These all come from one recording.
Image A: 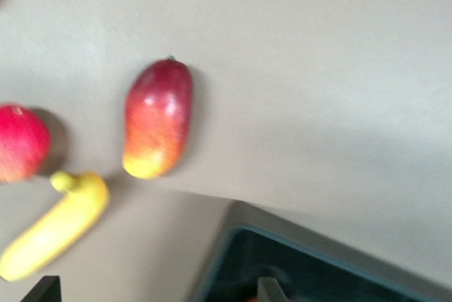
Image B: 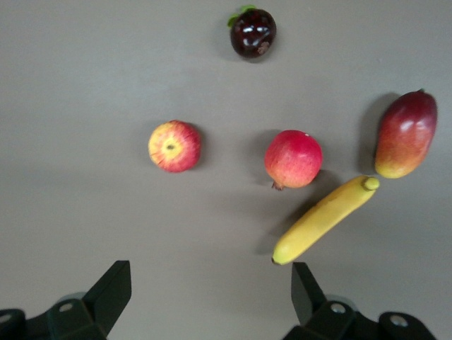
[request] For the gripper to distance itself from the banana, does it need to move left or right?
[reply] Left
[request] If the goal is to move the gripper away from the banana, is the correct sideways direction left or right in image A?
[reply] Right
